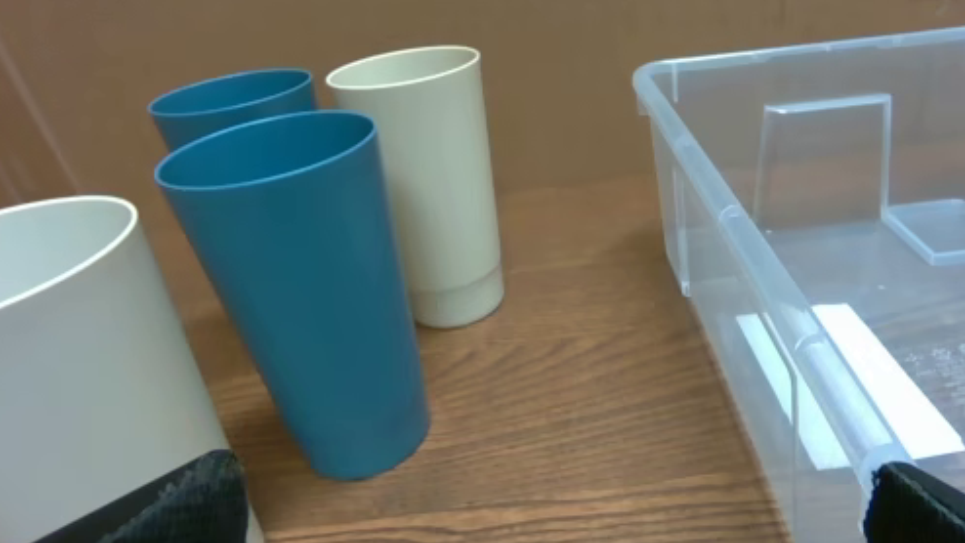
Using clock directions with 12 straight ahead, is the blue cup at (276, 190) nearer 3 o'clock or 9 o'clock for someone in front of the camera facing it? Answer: 3 o'clock
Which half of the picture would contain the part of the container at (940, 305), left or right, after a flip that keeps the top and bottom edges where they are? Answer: Left
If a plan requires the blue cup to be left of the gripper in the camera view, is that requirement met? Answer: Yes
